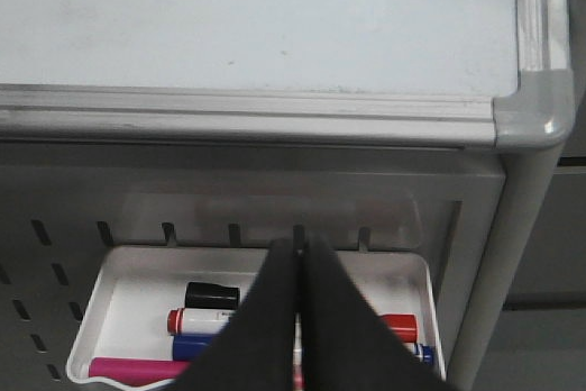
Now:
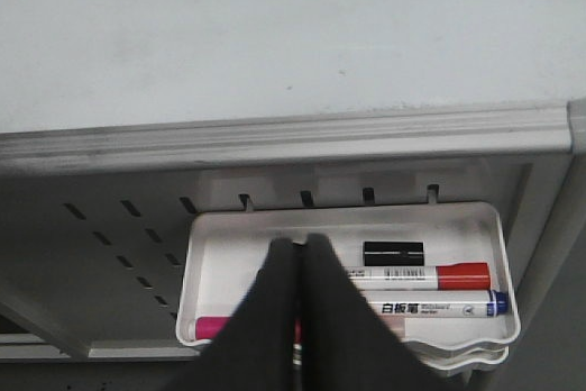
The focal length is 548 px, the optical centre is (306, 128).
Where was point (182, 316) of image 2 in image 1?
[76, 354]
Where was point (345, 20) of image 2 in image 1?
[291, 6]
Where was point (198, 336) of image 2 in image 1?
[91, 374]
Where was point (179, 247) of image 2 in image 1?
[85, 292]
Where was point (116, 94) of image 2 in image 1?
[52, 53]
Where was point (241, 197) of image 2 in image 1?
[165, 227]
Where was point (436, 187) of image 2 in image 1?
[367, 232]
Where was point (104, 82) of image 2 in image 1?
[43, 40]
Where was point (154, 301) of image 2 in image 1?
[45, 372]
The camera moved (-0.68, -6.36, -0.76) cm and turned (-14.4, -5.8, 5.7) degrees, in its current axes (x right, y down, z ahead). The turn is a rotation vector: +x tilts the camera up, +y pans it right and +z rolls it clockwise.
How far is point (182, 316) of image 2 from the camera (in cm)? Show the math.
Same point in image 1: (76, 354)
Lens distortion: small
Without the rotation = (76, 354) rotated by (14.4, 5.8, -5.7) degrees = (167, 217)
Parallax in y = 217 - 316 = -99 px
Pixels from centre = 217 - 128 = 89 px
Depth = (focal length * move down - pixels from centre * move ahead) / parallax = (548 * (-6.36) - 89 * (-0.76)) / (-99) = (-3485.28 - (-67.64)) / (-99) = -3417.64 / (-99) = 34.5 cm
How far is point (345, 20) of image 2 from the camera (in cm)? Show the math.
Same point in image 1: (291, 6)
Lens distortion: small
Without the rotation = (291, 6) rotated by (14.4, 5.8, -5.7) degrees = (327, -151)
Parallax in y = -151 - 20 = -171 px
Pixels from centre = -151 - 128 = -279 px
Depth = (focal length * move down - pixels from centre * move ahead) / parallax = (548 * (-6.36) - (-279) * (-0.76)) / (-171) = (-3485.28 - 212.04) / (-171) = -3697.32 / (-171) = 21.6 cm
